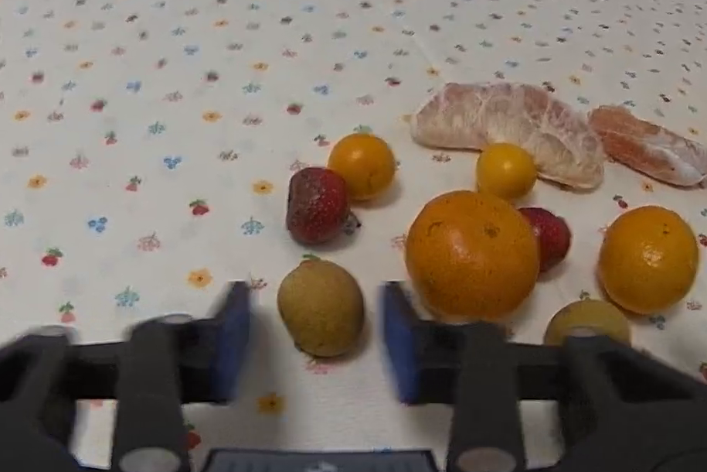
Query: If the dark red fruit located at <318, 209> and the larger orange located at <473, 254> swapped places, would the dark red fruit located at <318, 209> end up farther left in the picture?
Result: no
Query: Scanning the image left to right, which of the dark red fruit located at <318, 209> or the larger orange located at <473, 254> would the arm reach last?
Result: the larger orange
